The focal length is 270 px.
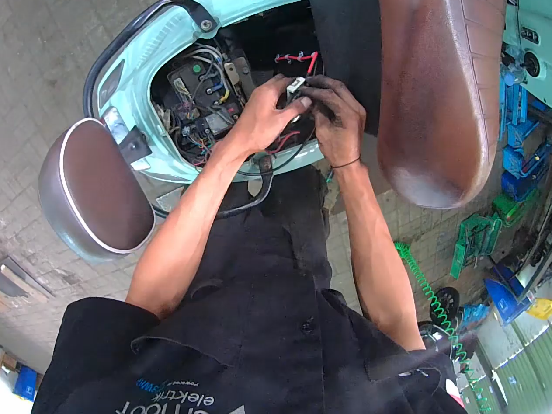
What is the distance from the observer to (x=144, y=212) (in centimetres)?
41.1

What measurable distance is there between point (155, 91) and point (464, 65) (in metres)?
0.51

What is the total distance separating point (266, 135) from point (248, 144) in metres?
0.03

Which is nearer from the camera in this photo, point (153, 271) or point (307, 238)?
point (153, 271)

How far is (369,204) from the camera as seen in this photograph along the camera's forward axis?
15.00 inches

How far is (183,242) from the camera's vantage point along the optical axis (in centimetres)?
33.5

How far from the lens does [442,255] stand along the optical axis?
7.128ft

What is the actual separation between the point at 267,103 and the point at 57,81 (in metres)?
1.22

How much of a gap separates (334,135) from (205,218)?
0.21 m

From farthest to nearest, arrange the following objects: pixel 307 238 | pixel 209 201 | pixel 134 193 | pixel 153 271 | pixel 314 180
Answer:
1. pixel 314 180
2. pixel 307 238
3. pixel 134 193
4. pixel 209 201
5. pixel 153 271

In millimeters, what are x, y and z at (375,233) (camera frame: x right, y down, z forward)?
(145, 40, 374)

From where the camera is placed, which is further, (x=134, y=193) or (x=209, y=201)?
(x=134, y=193)

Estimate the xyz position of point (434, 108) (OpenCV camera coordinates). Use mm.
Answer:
(191, -111, 265)

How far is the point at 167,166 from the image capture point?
539 mm

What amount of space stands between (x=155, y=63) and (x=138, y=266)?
13.19 inches

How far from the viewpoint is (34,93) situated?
851mm

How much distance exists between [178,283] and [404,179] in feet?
1.19

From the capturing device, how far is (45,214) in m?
0.26

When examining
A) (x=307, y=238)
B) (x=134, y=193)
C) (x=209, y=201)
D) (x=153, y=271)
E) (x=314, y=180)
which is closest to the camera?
(x=153, y=271)

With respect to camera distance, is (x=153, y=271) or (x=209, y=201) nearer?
(x=153, y=271)

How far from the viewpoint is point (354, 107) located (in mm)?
350

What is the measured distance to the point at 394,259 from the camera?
1.177 feet

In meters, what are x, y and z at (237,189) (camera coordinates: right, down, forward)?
(-0.095, -0.043, 0.659)
